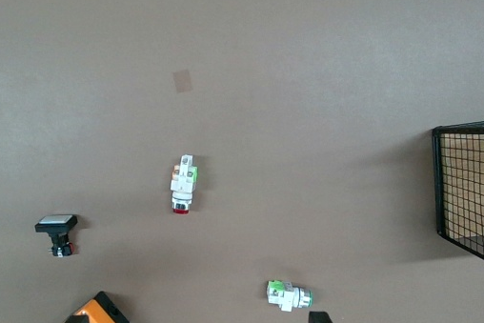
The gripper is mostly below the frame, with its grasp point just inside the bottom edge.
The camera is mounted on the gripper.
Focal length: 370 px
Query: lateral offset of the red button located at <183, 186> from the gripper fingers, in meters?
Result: Looks like 0.048 m to the left.
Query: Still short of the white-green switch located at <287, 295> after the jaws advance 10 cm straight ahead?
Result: Yep
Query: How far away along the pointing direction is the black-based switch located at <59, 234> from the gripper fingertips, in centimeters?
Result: The black-based switch located at <59, 234>: 36.9 cm.
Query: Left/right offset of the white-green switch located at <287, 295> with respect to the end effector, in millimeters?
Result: 98 mm to the right, more or less.
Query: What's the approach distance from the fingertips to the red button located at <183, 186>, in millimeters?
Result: 349 mm from the fingertips.
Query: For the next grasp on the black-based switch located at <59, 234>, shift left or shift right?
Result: Confirmed: left.
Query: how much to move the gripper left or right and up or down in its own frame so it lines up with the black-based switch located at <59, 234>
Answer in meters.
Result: Move 0.232 m to the left and 0.047 m down.
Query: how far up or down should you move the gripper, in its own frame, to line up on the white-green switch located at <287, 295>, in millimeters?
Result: The up/down offset of the white-green switch located at <287, 295> from the tool axis, in the gripper frame, is 129 mm down.
